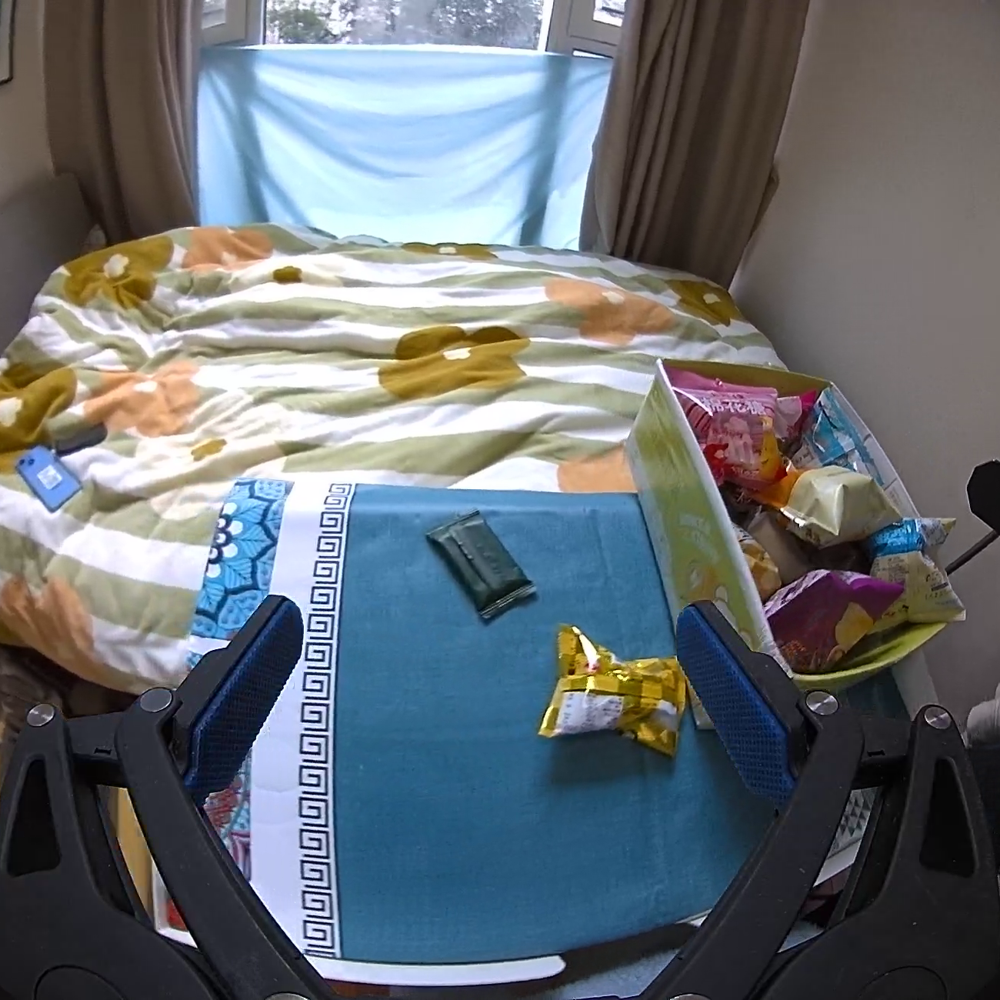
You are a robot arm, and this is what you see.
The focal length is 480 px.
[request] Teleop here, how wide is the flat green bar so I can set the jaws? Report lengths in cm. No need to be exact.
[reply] Around 5 centimetres.
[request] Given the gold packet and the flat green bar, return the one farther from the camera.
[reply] The flat green bar.
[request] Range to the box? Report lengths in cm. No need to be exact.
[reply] Around 36 centimetres.
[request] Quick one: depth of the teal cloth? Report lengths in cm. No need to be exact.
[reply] Around 26 centimetres.
